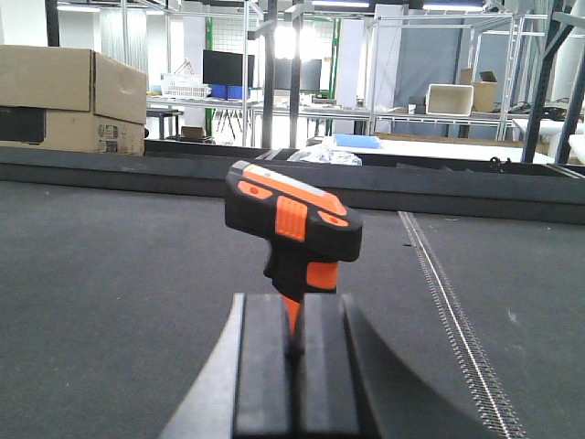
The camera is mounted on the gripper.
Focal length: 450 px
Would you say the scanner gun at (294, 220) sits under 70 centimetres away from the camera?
yes
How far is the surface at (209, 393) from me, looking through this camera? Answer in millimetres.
84 millimetres
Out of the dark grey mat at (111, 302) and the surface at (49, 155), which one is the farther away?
the surface at (49, 155)
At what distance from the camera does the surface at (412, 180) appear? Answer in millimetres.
909 millimetres
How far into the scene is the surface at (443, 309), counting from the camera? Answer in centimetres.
52.1 centimetres
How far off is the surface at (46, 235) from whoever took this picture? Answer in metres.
0.695 metres
